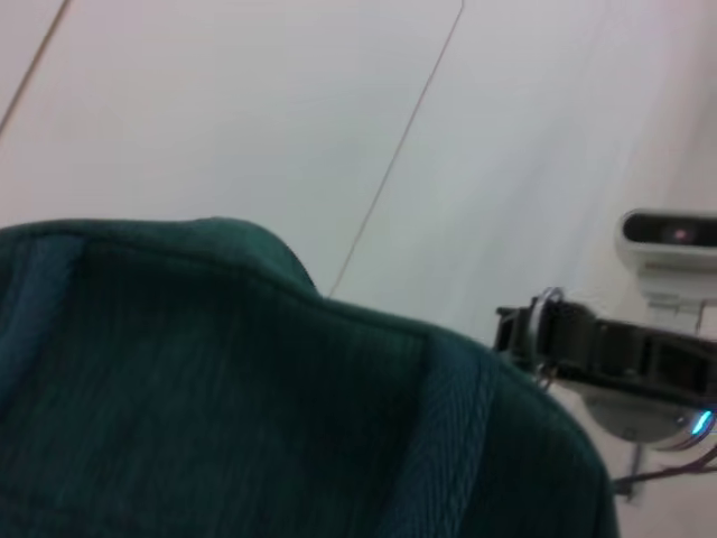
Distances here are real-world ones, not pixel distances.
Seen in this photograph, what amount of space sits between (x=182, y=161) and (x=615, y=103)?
36.59 inches

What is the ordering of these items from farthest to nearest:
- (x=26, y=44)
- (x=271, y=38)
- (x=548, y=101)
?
(x=548, y=101), (x=271, y=38), (x=26, y=44)

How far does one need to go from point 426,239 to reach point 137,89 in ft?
1.458

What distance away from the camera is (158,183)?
0.503 m

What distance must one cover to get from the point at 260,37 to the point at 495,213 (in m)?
0.514

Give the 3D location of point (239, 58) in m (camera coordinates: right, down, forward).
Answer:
(-0.086, -0.164, 0.527)

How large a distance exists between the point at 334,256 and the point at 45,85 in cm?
34.0

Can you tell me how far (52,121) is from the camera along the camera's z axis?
16.84 inches

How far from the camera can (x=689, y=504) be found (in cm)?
145.1

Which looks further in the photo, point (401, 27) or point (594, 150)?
point (594, 150)

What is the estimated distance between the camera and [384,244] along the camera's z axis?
0.765 metres

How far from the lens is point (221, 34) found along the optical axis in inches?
20.00

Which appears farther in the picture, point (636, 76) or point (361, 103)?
point (636, 76)

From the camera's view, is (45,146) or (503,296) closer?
(45,146)

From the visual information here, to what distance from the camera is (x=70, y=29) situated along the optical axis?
1.376 ft

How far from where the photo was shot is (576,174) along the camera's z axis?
1.159 metres

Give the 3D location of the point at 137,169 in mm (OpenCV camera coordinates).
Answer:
(-152, -73, 486)

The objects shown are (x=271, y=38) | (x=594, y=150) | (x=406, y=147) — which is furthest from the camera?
(x=594, y=150)

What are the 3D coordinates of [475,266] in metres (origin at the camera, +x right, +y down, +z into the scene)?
(0.176, -0.008, 0.963)

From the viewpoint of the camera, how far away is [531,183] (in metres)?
1.027

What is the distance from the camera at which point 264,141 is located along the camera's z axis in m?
0.575

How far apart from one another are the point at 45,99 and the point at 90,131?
0.036 m

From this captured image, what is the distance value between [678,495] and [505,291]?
2.445ft
